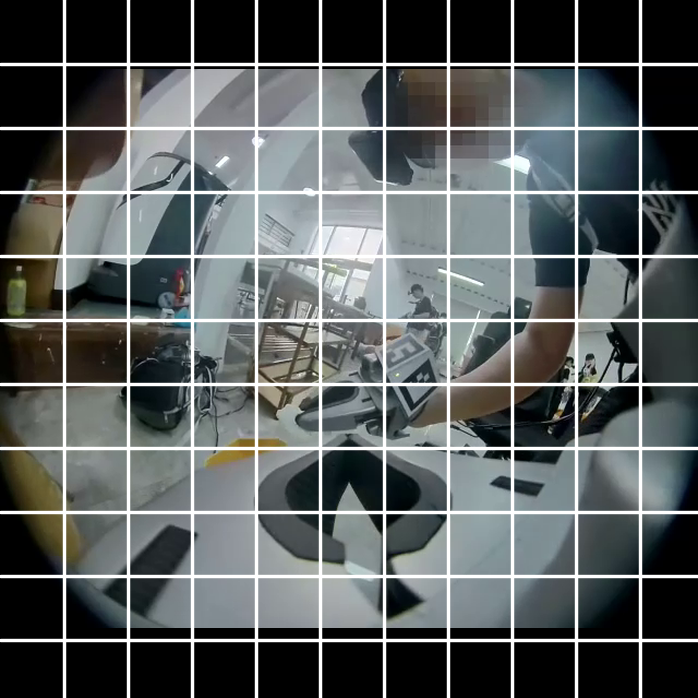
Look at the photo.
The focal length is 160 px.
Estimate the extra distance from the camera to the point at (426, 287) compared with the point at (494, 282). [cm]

164.6cm

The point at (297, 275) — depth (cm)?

89.7cm

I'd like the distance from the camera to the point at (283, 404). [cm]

79.2cm

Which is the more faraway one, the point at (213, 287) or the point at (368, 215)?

the point at (368, 215)

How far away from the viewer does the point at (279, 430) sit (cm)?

71.3cm

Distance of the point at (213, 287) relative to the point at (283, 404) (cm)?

74.9cm

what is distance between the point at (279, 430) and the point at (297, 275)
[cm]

84.5cm

